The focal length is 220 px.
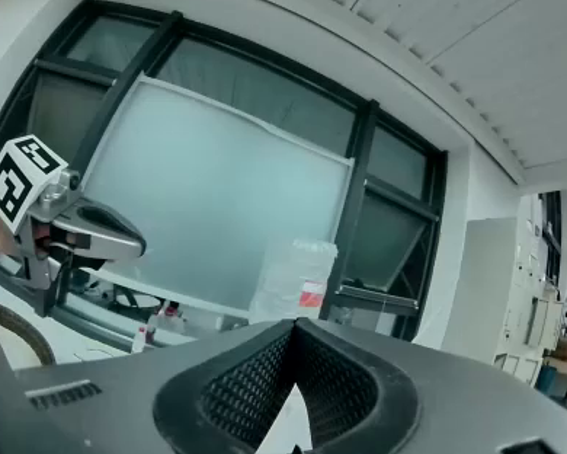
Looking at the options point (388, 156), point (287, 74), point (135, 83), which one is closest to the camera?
point (135, 83)

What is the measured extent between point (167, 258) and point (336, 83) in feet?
5.514

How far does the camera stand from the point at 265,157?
1352 mm

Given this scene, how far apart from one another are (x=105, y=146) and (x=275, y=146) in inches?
41.88

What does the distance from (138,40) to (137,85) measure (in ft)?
1.501

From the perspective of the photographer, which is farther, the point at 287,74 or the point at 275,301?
the point at 287,74

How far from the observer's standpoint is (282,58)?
134.5 centimetres

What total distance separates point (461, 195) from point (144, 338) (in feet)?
7.976

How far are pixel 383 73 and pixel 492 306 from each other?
1.747m

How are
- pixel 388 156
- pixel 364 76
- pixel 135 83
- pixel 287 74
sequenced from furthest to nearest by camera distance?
pixel 388 156
pixel 287 74
pixel 364 76
pixel 135 83

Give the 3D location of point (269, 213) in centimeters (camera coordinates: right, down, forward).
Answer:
(-8.7, -8.5, 136.4)

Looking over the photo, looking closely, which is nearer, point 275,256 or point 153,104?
point 275,256

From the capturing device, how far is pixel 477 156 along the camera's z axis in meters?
1.502

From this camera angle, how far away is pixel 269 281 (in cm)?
82.7

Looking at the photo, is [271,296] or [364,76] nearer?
[271,296]

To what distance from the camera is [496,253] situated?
3.616ft

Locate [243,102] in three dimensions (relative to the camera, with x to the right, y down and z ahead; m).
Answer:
(-0.294, -0.865, 1.398)

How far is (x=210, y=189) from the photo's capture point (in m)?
1.266

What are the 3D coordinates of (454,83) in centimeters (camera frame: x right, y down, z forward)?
(136.9, -114.8, 125.3)

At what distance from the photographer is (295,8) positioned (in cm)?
99.4

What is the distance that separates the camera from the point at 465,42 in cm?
89.2

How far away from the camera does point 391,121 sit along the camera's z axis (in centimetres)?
159.2

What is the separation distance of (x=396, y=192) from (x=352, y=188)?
1.265 feet
